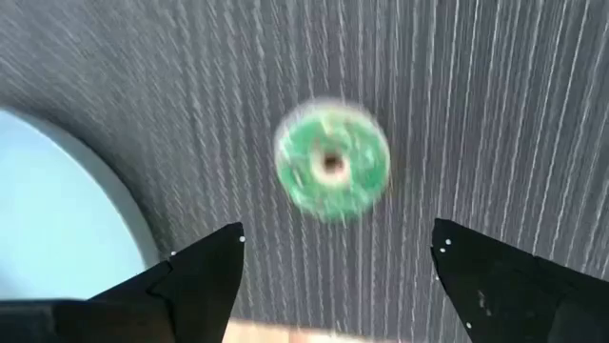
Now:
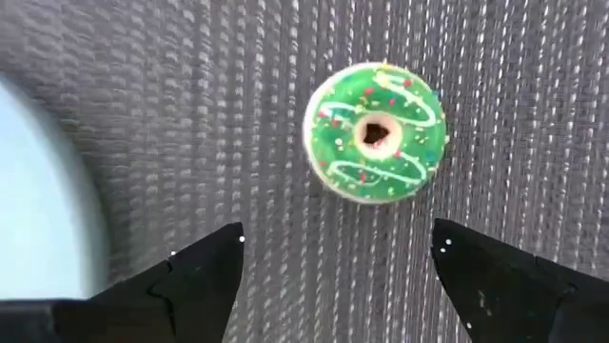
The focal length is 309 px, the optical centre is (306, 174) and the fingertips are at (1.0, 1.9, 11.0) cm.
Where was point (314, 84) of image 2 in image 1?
[285, 111]
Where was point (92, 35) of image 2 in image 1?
[106, 84]
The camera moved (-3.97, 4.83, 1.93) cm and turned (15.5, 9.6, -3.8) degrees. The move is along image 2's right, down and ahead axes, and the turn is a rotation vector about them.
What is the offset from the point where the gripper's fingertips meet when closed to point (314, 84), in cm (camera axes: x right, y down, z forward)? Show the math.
Match in image 1: (285, 111)
Lens distortion: small
Without the rotation = (285, 111) rotated by (-15.5, -9.6, 3.8) degrees = (234, 192)
Parallax in y = 192 − 84 = 108 px
Pixels from centre = 192 − 174 = 18 px
Depth = (focal length × move down − pixels from centre × move ahead) / parallax = (309 × 4.83 − 18 × 1.93) / 108 = (1492.47 − 34.74) / 108 = 1457.73 / 108 = 13.5 cm
Right of the camera = (x − centre x) × depth / focal length = (314 − 306) × 13.5 / 309 = 0.3 cm
Down from the camera = (y − centre y) × depth / focal length = (84 − 174) × 13.5 / 309 = -3.9 cm
From the fingertips = (right, down, depth) − fingertips = (0.3, -3.9, 13.5) − (1.0, 1.9, 11.0) = (-0.7, -5.8, 2.5) cm
Between the fingers? no
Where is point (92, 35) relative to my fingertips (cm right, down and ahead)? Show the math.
Match in image 1: (106, 84)
Lens distortion: small
Without the rotation = (106, 84) rotated by (-15.5, -9.6, 3.8) degrees = (40, 149)
Parallax in y = 149 − 35 = 114 px
Pixels from centre = 149 − 174 = -25 px
Depth = (focal length × move down − pixels from centre × move ahead) / parallax = (309 × 4.83 − (-25) × 1.93) / 114 = (1492.47 − (-48.25)) / 114 = 1540.72 / 114 = 13.5 cm
Right of the camera ≈ -9.5 cm
Down from the camera ≈ -6.2 cm
From the fingertips = (right, down, depth) − fingertips = (-9.5, -6.2, 13.5) − (1.0, 1.9, 11.0) = (-10.5, -8.1, 2.5) cm
Between the fingers? no
